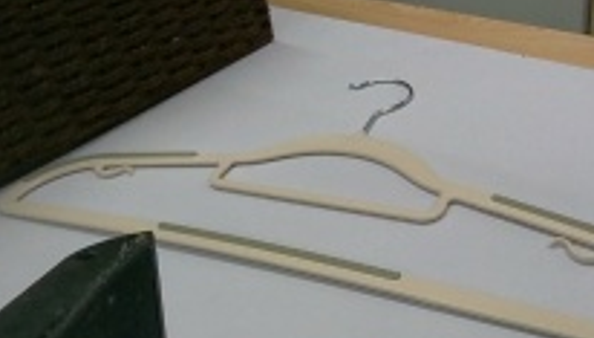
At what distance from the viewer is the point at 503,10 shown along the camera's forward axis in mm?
1589

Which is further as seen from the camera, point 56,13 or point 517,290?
point 56,13

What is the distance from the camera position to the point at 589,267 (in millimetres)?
281

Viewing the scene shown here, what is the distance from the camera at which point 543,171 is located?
348 millimetres

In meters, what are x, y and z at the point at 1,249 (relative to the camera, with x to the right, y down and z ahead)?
(-0.172, 0.048, 0.389)

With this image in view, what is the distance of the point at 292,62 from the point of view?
536 millimetres

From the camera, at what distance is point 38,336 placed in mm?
70

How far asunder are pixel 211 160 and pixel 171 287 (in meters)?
0.12

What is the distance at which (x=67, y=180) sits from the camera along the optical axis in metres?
0.44

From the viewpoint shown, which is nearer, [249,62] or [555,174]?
[555,174]

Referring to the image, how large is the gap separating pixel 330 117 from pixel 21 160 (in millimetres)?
210

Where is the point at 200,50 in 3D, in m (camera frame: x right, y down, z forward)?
(-0.075, -0.094, 0.526)

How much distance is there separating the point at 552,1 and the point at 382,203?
1361mm

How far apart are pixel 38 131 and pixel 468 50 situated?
320 mm

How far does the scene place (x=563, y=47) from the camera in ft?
1.69

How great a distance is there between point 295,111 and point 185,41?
4.51 inches

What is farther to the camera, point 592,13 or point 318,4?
point 592,13

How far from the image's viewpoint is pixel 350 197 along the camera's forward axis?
36.3 centimetres

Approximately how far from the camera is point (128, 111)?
19.44 inches

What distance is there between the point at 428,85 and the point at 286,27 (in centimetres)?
19.3

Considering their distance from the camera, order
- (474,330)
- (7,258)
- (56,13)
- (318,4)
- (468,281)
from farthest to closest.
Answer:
(318,4), (56,13), (7,258), (468,281), (474,330)

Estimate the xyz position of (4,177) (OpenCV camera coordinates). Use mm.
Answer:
(-193, 7, 446)

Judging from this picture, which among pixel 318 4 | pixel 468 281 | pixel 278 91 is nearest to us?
pixel 468 281
